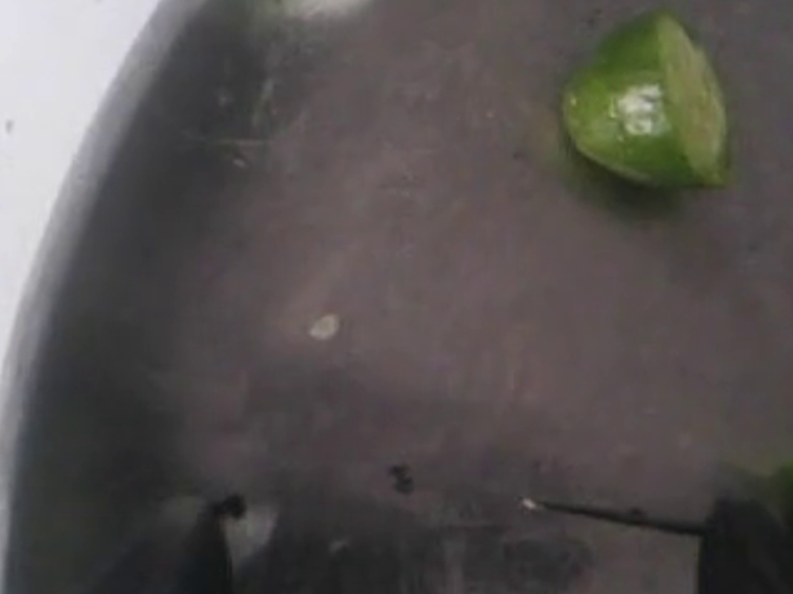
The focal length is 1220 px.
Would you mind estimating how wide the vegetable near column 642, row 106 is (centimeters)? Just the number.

2.0

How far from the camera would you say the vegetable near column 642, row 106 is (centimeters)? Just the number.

14.9

